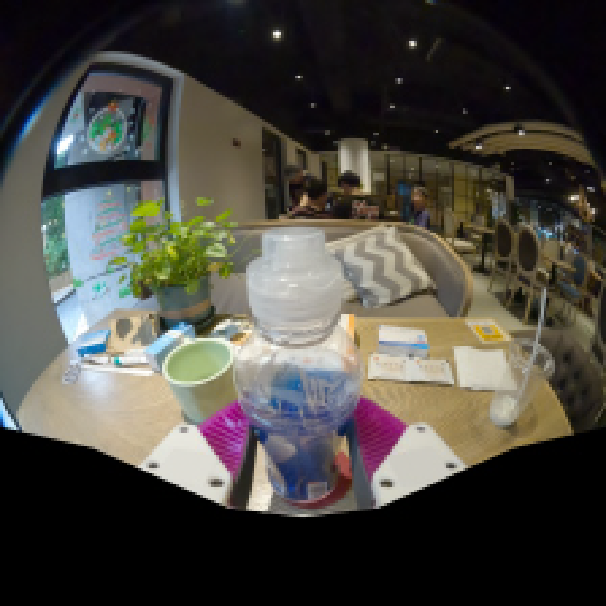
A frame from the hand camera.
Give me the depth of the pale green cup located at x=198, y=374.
The depth is 32.3cm.
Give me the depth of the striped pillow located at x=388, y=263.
The depth is 110.6cm.
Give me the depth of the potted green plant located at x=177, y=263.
The depth is 41.2cm.
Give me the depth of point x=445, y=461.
The depth is 6.2cm.
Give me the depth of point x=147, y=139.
The depth is 114.3cm.
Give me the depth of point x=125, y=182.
The depth is 106.1cm.
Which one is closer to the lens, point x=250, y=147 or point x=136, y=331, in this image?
That's point x=136, y=331.
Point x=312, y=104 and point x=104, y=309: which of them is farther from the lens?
The farther one is point x=312, y=104.
